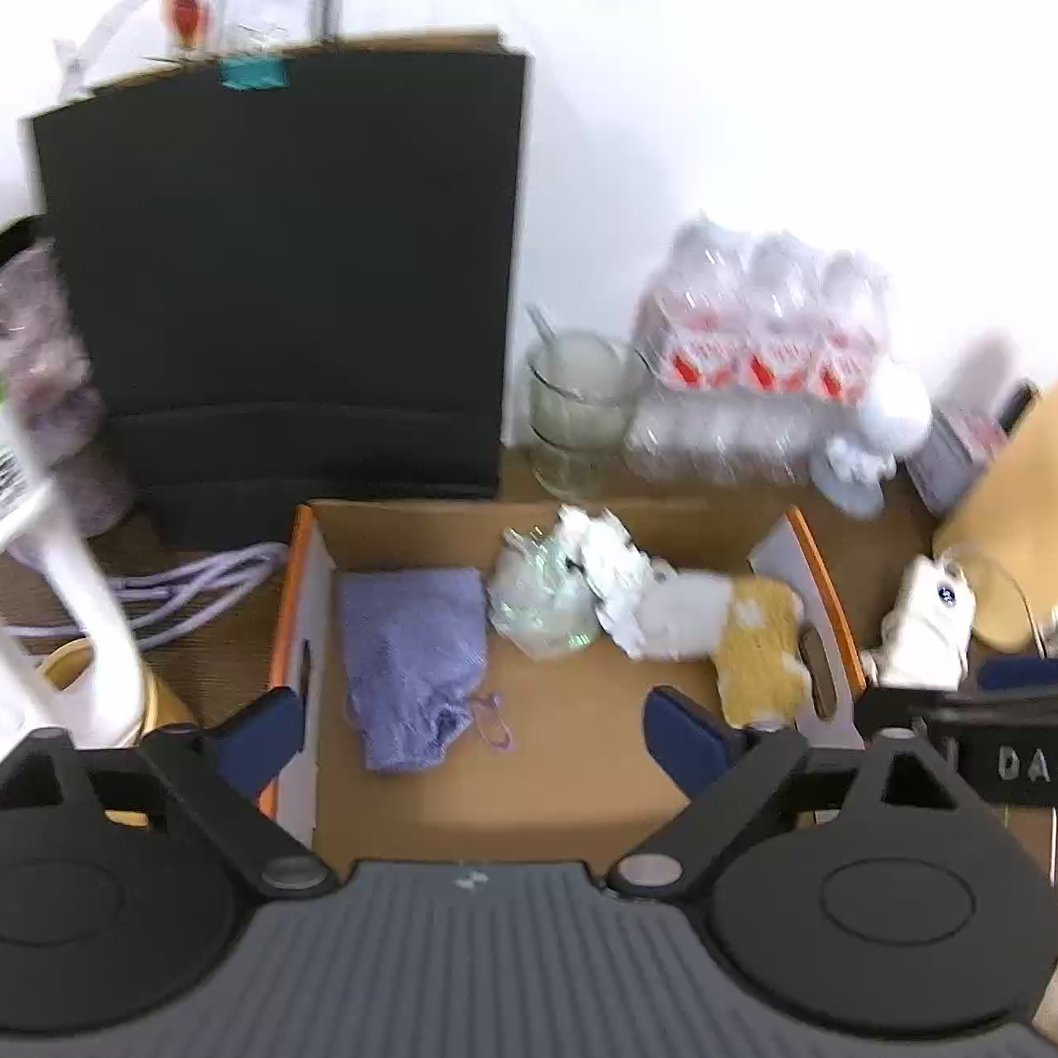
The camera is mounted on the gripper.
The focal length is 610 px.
[request] How wide is the purple cloth at <412, 626>, so I know how far to open the claw?
[reply] 0.086 metres
[request] Could you estimate how far the purple cloth at <412, 626> is from the camera?
[reply] 0.379 metres
